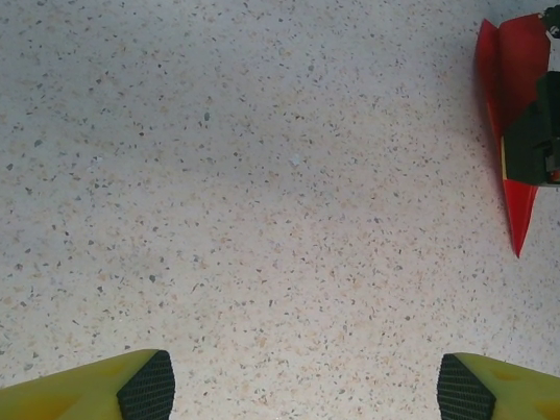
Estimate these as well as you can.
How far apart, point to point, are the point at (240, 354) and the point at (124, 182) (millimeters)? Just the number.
124
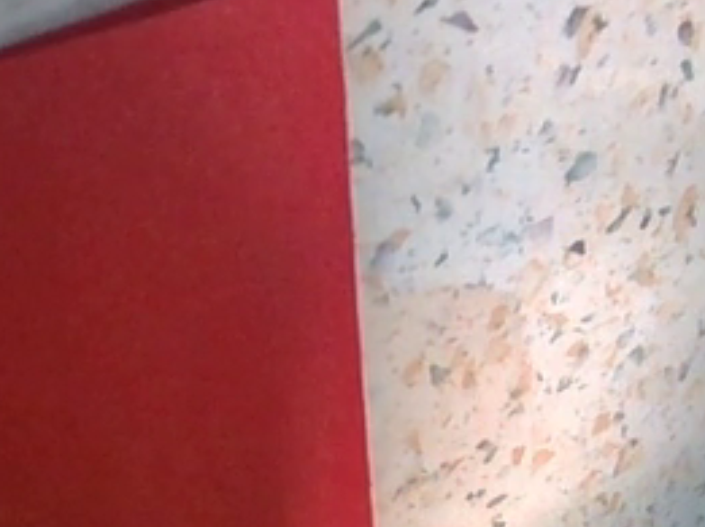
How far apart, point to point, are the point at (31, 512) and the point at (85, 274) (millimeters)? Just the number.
17
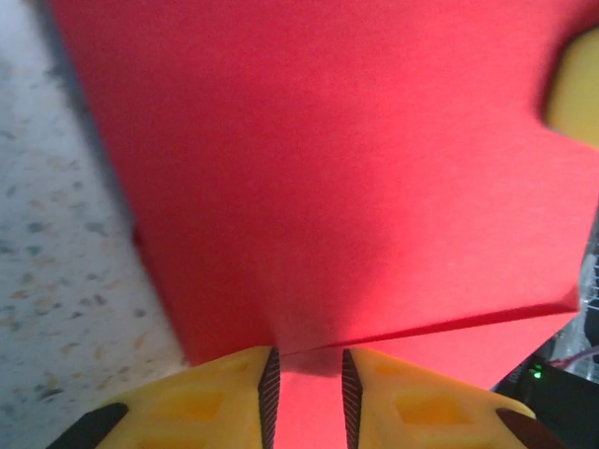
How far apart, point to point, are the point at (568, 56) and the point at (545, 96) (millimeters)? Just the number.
8
